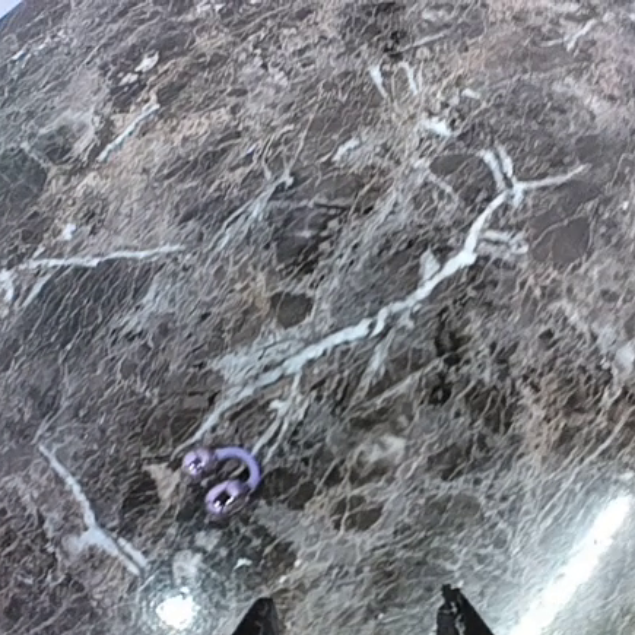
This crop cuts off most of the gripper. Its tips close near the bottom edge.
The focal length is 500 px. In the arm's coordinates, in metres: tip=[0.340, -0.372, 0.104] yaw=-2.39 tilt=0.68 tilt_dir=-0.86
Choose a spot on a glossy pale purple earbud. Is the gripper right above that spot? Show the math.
Glossy pale purple earbud: pixel (225, 497)
Spot straight below the gripper: (351, 556)
Error right in the picture ≈ -0.048 m
Error up in the picture ≈ 0.022 m
Picture right, in the arm's axes = (cos(yaw), sin(yaw)) = (cos(-2.39), sin(-2.39)) = (-0.731, -0.683)
Picture up, in the arm's axes = (-sin(yaw), cos(yaw)) = (0.683, -0.731)
Move = error right × picture right + error up × picture up = -0.048 × (-0.731, -0.683) + 0.022 × (0.683, -0.731) = (0.050, 0.017) m
Goal = tip + move = (0.340, -0.372) + (0.050, 0.017) = (0.390, -0.355) m
Length of the move = √(0.050² + 0.017²) = 0.053 m
Lined up (within 0.02 m)? 0.053 ≥ 0.02, so no
